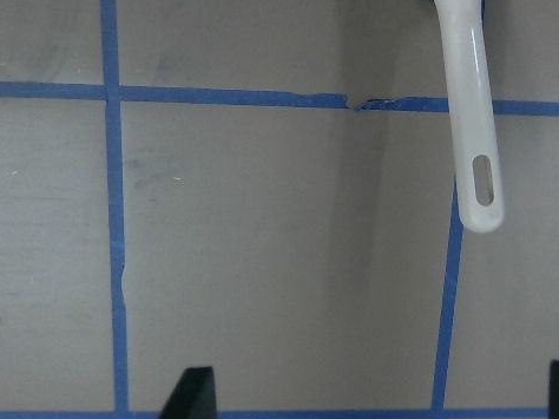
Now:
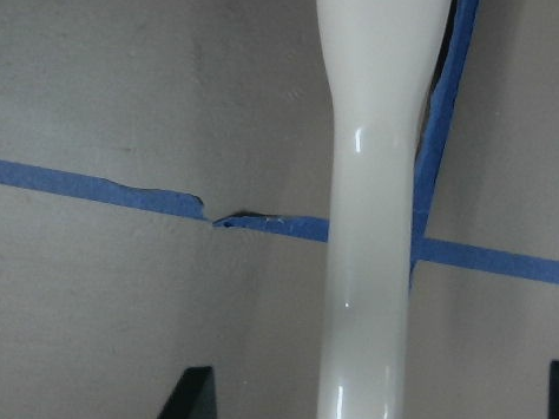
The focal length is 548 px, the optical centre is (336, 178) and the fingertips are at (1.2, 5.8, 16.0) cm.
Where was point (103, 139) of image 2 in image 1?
[286, 68]
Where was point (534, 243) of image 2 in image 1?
[539, 93]
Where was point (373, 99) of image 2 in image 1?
[459, 0]
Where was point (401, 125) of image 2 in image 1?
[474, 11]
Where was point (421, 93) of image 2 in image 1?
out of view
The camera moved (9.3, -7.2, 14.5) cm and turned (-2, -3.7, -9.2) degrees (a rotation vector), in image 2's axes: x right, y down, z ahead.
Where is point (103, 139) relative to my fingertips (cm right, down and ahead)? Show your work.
Same point in image 1: (286, 68)
Lens distortion: small
With the camera's turn undone = (286, 68) rotated by (2, 3.7, 9.2) degrees = (341, 45)
Shift in x = 341 - 103 = 238 px
Pixels from centre = 341 - 336 = 5 px
Depth = (focal length * move right - pixels from centre * move ahead) / shift = (548 * 9.3 - 5 * 14.5) / 238 = (5096.4 - 72.5) / 238 = 5023.9 / 238 = 21.1 cm
Right of the camera = (x - centre x) * depth / focal length = (103 - 336) * 21.1 / 548 = -9.0 cm
Down from the camera = (y - centre y) * depth / focal length = (139 - 178) * 21.1 / 548 = -1.5 cm
From the fingertips = (right, down, depth) - fingertips = (-9.0, -1.5, 21.1) - (1.2, 5.8, 16.0) = (-10.2, -7.3, 5.1) cm
Between the fingers? no
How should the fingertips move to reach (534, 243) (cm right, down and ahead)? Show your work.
Same point in image 1: (539, 93)
Lens distortion: small
With the camera's turn undone = (539, 93) rotated by (2, 3.7, 9.2) degrees = (594, 108)
Shift in y = 108 - 243 = -135 px
Pixels from centre = 108 - 178 = -70 px
Depth = (focal length * move down - pixels from centre * move ahead) / shift = (548 * (-7.2) - (-70) * 14.5) / (-135) = (-3945.6 - (-1015)) / (-135) = -2930.6 / (-135) = 21.7 cm
Right of the camera = (x - centre x) * depth / focal length = (534 - 336) * 21.7 / 548 = 7.8 cm
Down from the camera = (y - centre y) * depth / focal length = (243 - 178) * 21.7 / 548 = 2.6 cm
From the fingertips = (right, down, depth) - fingertips = (7.8, 2.6, 21.7) - (1.2, 5.8, 16.0) = (6.6, -3.2, 5.7) cm
Between the fingers? no
